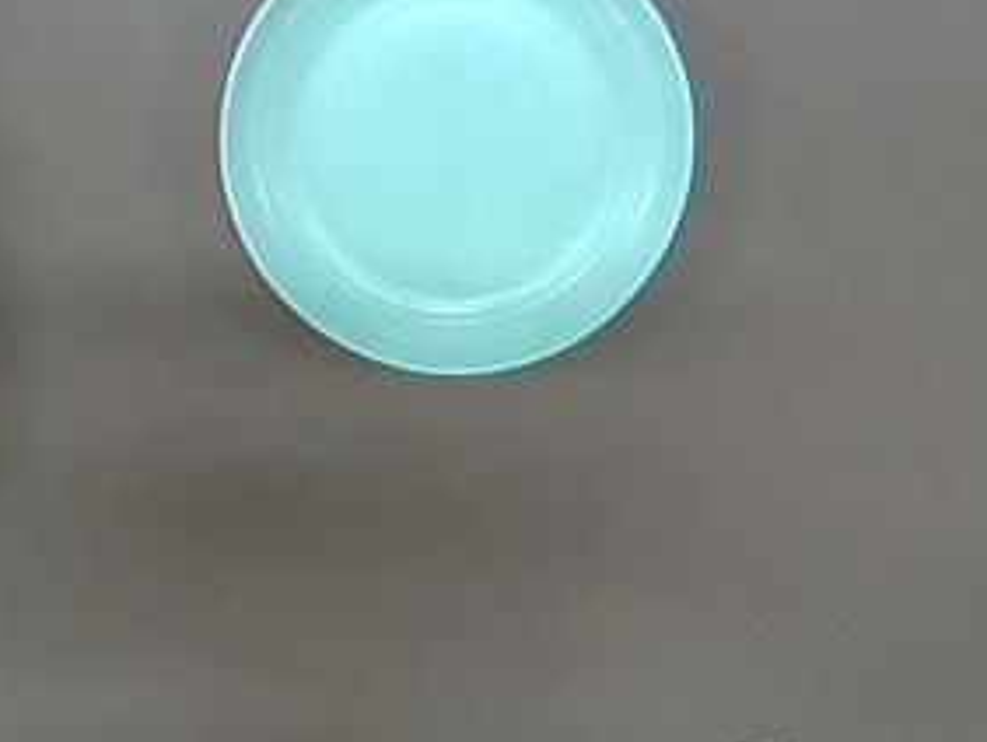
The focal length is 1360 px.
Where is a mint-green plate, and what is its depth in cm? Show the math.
Position in the image: (460, 127)
Edges: (222, 138), (691, 138)
Size in the image = 691 − 222 = 469 px
Actual size ≈ 19.6 cm
Depth = focal length × actual size ÷ size in the image = 1360 × 19.6 ÷ 469 = 56.8 cm
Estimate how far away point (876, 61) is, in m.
0.589
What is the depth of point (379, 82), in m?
0.579
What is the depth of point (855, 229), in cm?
60.4
